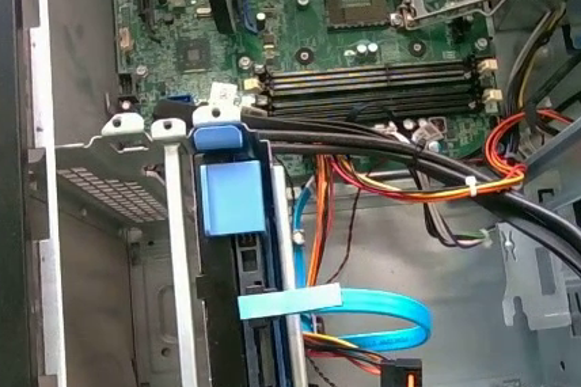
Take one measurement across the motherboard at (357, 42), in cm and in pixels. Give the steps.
Real size ≈ 24.4 cm
Opposite edges: (117, 42), (490, 42)
Apparent size = 490 - 117 = 373 px
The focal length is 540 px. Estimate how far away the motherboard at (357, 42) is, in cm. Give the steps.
Depth = focal length × real size / apparent size = 540 × 24.4 / 373 = 35.3 cm
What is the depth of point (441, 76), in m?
0.35
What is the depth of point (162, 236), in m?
0.35
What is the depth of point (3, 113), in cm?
17.7
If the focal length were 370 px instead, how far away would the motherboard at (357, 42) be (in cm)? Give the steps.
Depth = focal length × real size / apparent size = 370 × 24.4 / 373 = 24.2 cm
